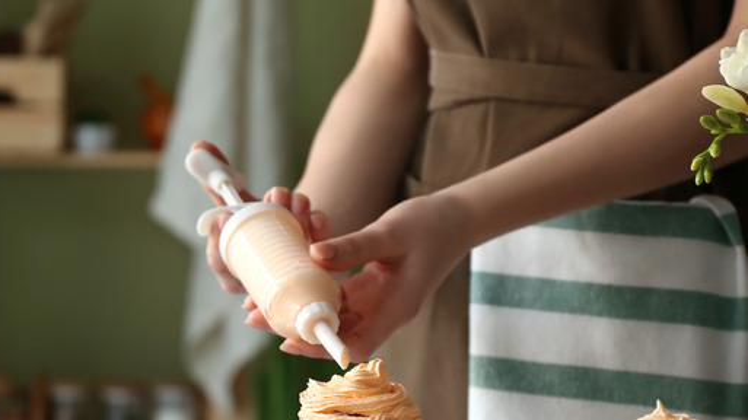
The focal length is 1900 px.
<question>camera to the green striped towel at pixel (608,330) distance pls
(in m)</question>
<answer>1.26 m.</answer>
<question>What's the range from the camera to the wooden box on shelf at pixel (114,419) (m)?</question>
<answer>2.40 m.</answer>
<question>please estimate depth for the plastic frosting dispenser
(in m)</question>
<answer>0.98 m.</answer>
